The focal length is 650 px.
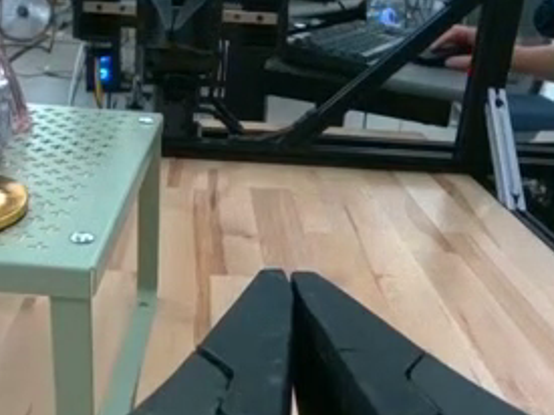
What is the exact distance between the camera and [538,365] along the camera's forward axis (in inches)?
16.68

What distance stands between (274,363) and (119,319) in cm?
33.5

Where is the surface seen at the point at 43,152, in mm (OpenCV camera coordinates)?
(-108, -25, 293)

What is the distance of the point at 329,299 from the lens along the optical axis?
95 millimetres

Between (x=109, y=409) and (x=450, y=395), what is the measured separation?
11.51 inches

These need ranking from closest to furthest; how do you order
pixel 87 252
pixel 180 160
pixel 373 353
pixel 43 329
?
pixel 373 353, pixel 87 252, pixel 43 329, pixel 180 160

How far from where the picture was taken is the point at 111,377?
34.6 centimetres

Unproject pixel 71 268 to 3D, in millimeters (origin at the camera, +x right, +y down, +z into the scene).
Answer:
(-67, 20, 209)

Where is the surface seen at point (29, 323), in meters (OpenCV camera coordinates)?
(-0.147, 0.069, 0.379)

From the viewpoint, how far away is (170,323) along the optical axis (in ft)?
1.350

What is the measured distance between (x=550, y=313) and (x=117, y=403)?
0.311 metres

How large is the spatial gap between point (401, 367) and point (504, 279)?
0.465m

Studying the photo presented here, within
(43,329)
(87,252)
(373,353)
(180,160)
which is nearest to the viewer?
(373,353)

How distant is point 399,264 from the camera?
51.2 cm

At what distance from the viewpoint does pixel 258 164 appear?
0.659 metres

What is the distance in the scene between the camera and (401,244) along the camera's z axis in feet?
1.775

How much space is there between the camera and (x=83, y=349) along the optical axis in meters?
0.229

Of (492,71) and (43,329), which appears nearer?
(43,329)

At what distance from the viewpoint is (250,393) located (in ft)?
0.215

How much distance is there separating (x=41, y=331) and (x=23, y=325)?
13 millimetres

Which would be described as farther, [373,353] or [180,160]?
[180,160]

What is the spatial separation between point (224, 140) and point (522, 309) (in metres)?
0.328
